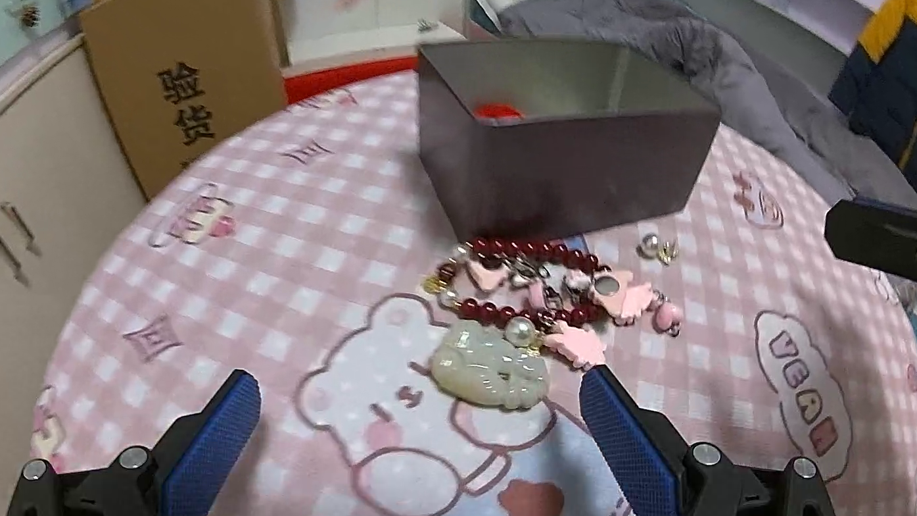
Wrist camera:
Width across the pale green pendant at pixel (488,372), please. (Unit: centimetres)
4.3 centimetres.
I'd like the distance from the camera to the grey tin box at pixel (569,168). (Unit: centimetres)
15.6 centimetres.
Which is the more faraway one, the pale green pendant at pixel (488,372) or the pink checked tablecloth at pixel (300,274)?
The pink checked tablecloth.
